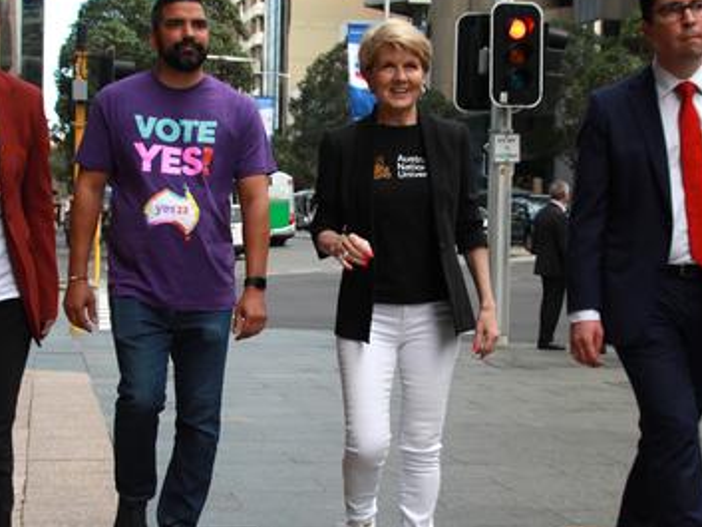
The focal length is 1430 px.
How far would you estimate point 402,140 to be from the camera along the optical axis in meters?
4.62

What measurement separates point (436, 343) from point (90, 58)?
11.4 metres

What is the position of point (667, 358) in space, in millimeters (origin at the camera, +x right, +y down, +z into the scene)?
(935, 282, 4232)

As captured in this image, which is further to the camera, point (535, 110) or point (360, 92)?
point (360, 92)

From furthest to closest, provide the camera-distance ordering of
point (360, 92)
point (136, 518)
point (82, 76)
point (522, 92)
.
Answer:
point (360, 92) → point (82, 76) → point (522, 92) → point (136, 518)

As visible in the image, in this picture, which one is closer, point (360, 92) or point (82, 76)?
point (82, 76)

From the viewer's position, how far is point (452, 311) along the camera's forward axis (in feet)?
15.0

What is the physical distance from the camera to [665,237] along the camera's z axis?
4284mm

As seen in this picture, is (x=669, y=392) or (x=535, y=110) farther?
(x=535, y=110)

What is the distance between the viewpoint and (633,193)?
4.32 m

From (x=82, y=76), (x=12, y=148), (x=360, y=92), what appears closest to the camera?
(x=12, y=148)

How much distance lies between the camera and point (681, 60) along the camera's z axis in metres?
4.29

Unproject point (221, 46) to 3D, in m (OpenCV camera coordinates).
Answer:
(-5.23, -8.76, 58.20)

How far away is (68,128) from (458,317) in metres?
51.4

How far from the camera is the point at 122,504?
4.81 metres

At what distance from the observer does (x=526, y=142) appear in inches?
2630

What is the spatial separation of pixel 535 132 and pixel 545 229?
48.6 meters

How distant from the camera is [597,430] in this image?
8670mm

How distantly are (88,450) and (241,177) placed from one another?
2.75 m

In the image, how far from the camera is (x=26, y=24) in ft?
211

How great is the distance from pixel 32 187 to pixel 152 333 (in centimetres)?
76

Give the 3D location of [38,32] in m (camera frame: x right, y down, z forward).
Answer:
(-13.41, -9.90, 61.83)

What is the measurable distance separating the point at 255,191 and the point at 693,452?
1.68 meters
